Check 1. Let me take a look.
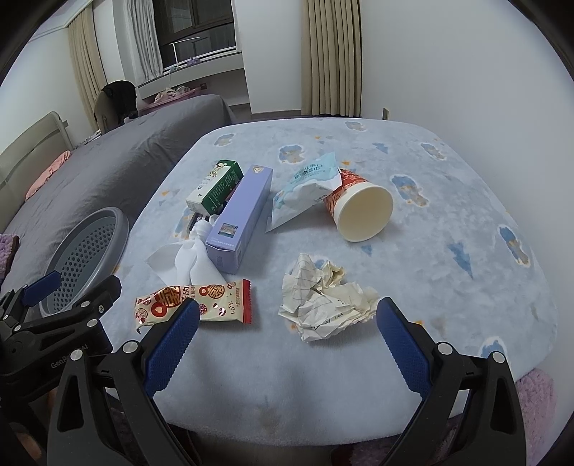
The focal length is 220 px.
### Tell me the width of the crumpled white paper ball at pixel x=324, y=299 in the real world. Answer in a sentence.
I'd say 6.7 centimetres.

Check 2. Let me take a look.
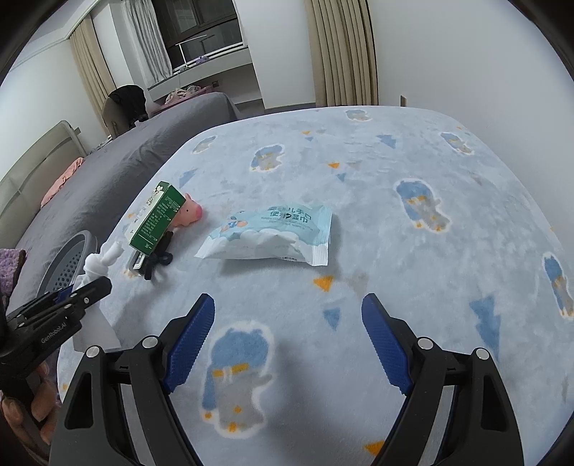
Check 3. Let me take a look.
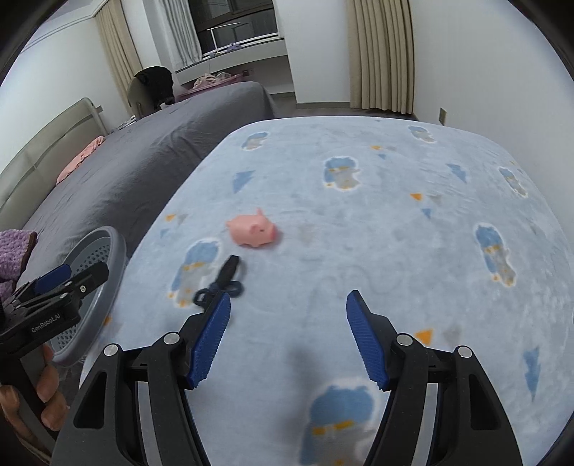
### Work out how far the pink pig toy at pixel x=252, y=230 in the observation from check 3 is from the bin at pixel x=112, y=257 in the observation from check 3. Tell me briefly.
About 21.3 centimetres.

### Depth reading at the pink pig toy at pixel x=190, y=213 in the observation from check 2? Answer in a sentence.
It's 24.4 centimetres away.

